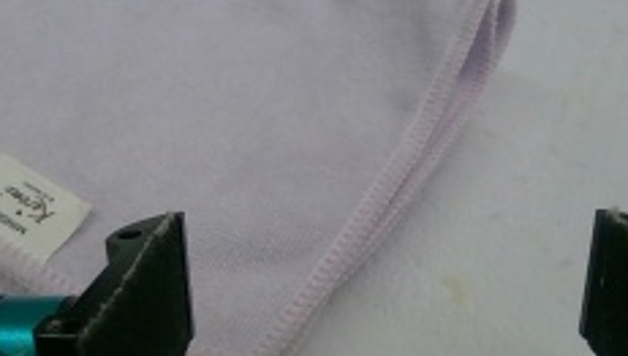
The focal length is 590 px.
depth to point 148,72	197 mm
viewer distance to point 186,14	219 mm
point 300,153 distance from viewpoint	176 mm
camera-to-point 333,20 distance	214 mm
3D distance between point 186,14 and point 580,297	164 mm
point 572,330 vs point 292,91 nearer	point 572,330
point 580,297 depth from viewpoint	172 mm
